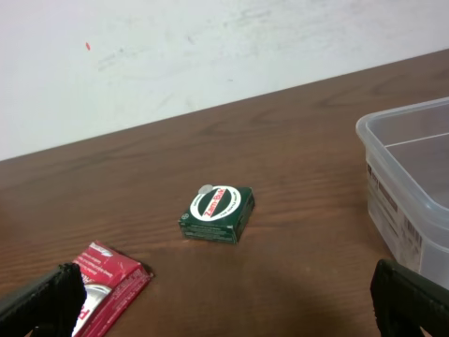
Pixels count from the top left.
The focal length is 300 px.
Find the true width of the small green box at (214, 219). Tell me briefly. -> The width of the small green box at (214, 219) is 66 millimetres.
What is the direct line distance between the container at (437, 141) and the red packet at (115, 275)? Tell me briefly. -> The distance separating the container at (437, 141) and the red packet at (115, 275) is roughly 313 millimetres.
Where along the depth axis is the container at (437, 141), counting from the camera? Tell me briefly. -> The distance from the camera to the container at (437, 141) is 271 millimetres.
